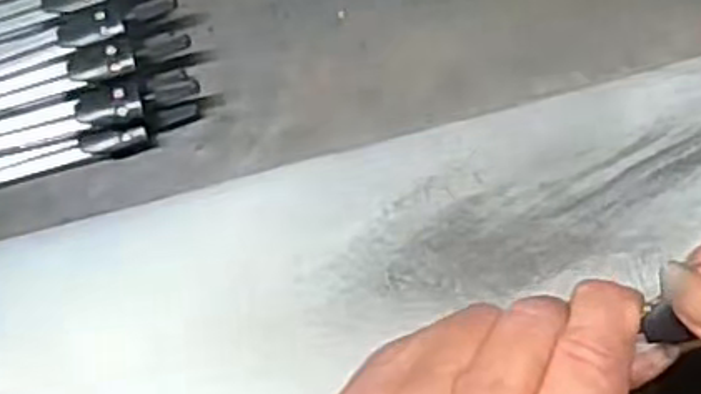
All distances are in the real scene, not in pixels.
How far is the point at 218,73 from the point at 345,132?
51 millimetres

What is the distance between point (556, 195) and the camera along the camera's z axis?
1.089 feet

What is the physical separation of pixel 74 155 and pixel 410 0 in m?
0.129

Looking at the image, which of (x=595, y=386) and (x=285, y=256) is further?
(x=285, y=256)

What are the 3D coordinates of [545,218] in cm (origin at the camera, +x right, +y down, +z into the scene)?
(6.5, 0.7, 33.1)

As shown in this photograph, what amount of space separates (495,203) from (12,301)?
0.528 ft

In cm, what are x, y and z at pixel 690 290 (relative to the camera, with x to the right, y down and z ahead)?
(8.2, 2.3, 23.5)

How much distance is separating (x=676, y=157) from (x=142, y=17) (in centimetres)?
18.9

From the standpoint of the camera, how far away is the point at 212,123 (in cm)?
36.2

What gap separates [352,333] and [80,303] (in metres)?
0.090

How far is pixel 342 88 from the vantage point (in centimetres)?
35.9

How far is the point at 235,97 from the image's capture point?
36.4cm

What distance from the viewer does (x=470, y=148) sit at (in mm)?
339

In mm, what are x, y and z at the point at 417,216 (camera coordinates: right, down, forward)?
(23, 7, 336)

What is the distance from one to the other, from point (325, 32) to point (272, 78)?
2.5cm

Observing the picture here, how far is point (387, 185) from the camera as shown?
0.341 m

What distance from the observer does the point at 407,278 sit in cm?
33.3

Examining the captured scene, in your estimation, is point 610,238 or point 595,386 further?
point 610,238

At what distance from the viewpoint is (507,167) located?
33.6cm

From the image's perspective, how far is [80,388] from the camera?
0.341m
